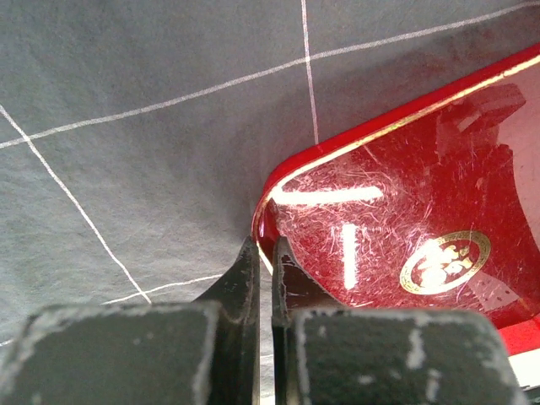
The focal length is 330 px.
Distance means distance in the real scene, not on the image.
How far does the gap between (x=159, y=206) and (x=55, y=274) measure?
0.196 ft

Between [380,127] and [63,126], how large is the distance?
0.358 feet

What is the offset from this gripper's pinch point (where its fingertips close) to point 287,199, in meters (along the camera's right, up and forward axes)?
(0.008, 0.020, -0.012)

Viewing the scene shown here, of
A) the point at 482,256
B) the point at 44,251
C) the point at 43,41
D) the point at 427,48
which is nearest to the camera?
the point at 43,41

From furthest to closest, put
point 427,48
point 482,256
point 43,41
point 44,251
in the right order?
point 482,256
point 44,251
point 427,48
point 43,41

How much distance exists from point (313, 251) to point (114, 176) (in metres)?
0.092

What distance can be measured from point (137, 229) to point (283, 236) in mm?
61

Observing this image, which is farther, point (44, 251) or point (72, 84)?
point (44, 251)

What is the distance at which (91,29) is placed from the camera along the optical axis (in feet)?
0.298

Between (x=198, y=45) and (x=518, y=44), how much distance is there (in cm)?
11.3

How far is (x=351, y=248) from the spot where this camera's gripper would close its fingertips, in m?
0.042

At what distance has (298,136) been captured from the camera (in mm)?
124

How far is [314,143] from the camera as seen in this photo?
127mm

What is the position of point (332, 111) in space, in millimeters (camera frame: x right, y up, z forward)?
(22, 34, 120)

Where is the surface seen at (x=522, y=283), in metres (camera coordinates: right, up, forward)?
(0.154, -0.049, 0.200)

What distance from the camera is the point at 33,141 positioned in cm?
10.7

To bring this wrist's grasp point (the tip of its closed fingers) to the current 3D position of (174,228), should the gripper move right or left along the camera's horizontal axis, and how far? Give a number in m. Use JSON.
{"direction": "left", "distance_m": 0.040}

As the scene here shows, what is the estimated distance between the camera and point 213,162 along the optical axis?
0.124 meters

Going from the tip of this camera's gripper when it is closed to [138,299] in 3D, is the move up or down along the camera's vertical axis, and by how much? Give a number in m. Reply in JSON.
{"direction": "down", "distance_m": 0.030}

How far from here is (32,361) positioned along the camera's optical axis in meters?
0.031

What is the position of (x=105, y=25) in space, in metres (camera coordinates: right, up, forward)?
(-0.047, 0.050, 0.091)

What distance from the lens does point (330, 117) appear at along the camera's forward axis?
12.2 cm

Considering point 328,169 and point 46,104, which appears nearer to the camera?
point 46,104

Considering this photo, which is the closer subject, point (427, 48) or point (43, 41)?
point (43, 41)

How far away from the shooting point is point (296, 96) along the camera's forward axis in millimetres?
114

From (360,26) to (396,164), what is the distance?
2.18 inches

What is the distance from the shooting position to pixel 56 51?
93mm
